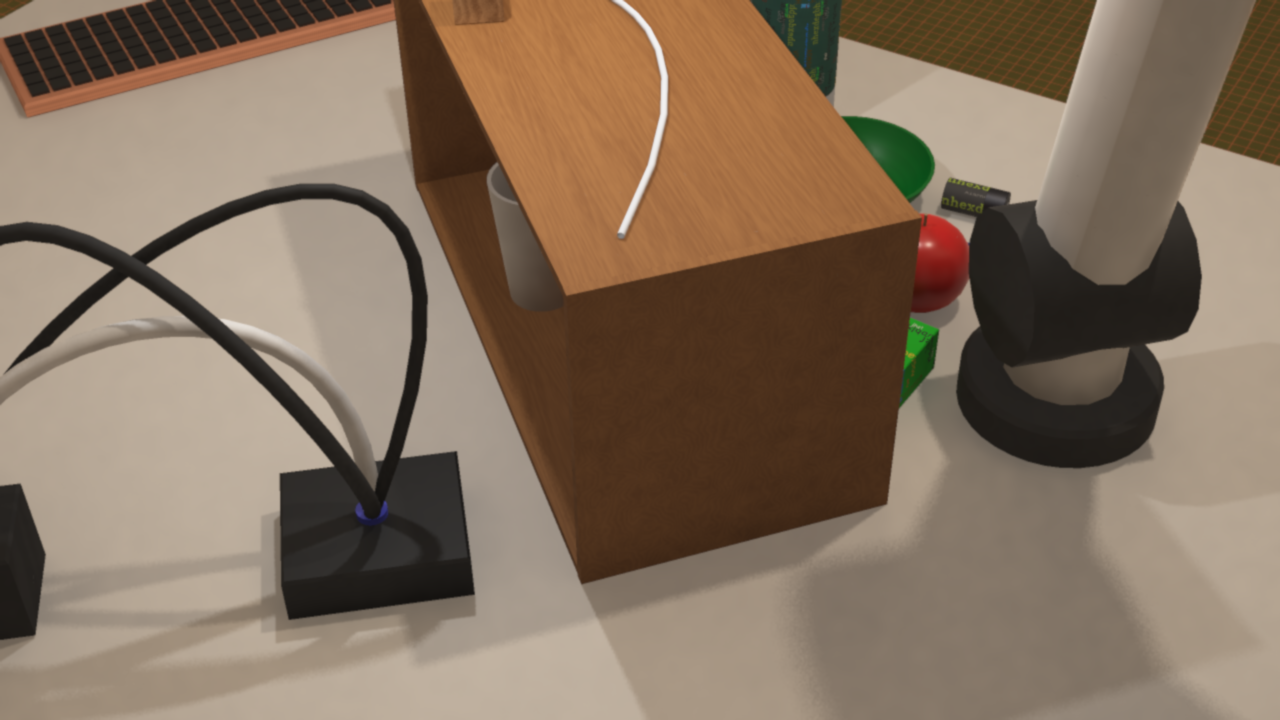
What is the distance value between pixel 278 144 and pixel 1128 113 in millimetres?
768

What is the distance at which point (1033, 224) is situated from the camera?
1077 mm

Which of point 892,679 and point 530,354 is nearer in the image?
point 892,679

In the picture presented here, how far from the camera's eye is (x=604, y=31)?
113.3 centimetres

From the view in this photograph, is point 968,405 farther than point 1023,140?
No

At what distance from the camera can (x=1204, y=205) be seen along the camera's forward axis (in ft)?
4.507

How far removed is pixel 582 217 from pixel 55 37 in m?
0.805

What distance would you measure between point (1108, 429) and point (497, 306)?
452 mm

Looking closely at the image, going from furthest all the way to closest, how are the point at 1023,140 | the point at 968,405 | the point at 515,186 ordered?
1. the point at 1023,140
2. the point at 968,405
3. the point at 515,186

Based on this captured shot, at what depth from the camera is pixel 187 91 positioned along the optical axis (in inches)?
59.89

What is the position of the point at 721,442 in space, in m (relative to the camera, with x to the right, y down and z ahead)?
(0.050, 0.050, 1.034)

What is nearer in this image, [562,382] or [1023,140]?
[562,382]

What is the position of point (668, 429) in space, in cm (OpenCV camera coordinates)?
(1.7, 4.1, 101.2)

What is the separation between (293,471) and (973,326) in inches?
20.04

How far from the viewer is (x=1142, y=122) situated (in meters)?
0.965

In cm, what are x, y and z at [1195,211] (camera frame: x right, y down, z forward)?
(44.8, -12.0, 136.8)

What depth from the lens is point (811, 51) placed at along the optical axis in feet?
4.556

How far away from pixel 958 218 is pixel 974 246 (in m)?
0.225

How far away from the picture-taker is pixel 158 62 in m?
1.531

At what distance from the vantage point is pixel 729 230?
96.4cm

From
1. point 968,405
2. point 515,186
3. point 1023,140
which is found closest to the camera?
point 515,186

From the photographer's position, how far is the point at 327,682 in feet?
3.339

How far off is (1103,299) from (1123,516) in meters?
0.149
